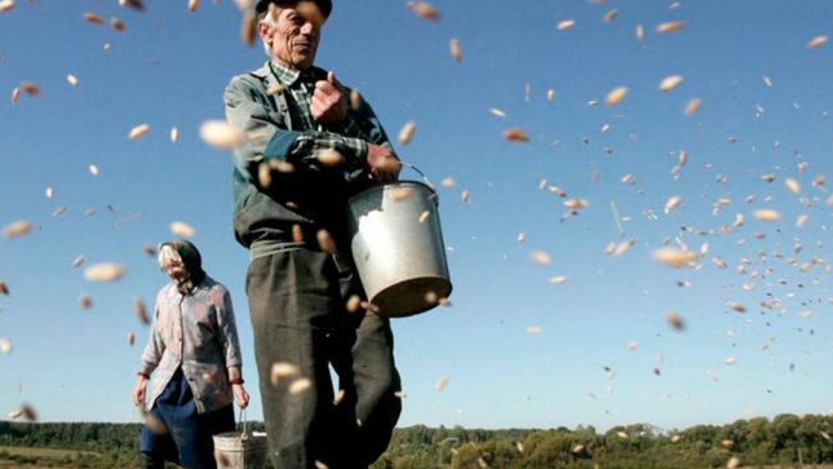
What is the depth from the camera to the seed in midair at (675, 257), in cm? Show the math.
Opposite edges: (653, 254), (697, 258)
Real size across the view: about 20.6 cm
Size in the image = sqrt((697 - 653)^2 + (258 - 254)^2) = 44 px
Focal length: about 730 px
Depth = focal length * real size / size in the image = 730 * 20.6 / 44 = 341.8 cm
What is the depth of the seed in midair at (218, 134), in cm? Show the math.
Opposite edges: (199, 130), (241, 136)
Real size across the view: about 17.0 cm
Size in the image = sqrt((241 - 199)^2 + (136 - 130)^2) = 42 px
Depth = focal length * real size / size in the image = 730 * 17.0 / 42 = 295.5 cm
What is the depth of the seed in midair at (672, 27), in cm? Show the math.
Opposite edges: (655, 28), (686, 25)
Real size across the view: about 16.0 cm
Size in the image = sqrt((686 - 655)^2 + (28 - 25)^2) = 31 px
Depth = focal length * real size / size in the image = 730 * 16.0 / 31 = 376.8 cm
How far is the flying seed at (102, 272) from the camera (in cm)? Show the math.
Opposite edges: (83, 272), (126, 272)
Real size across the view: about 19.4 cm
Size in the image = 126 - 83 = 43 px
Depth = focal length * real size / size in the image = 730 * 19.4 / 43 = 329.3 cm
